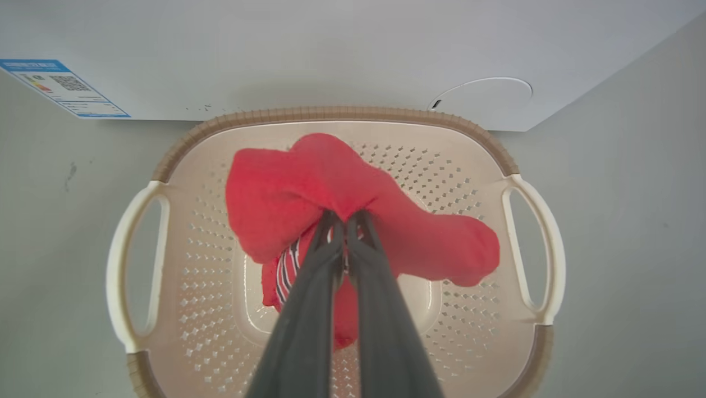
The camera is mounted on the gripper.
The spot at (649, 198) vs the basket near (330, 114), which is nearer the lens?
The basket near (330, 114).
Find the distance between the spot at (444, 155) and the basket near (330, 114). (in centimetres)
12 cm.
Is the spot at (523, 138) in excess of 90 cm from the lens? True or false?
False.
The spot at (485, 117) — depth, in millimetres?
350 mm.
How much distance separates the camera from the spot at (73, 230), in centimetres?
34 cm.
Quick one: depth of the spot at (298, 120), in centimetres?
25 cm.
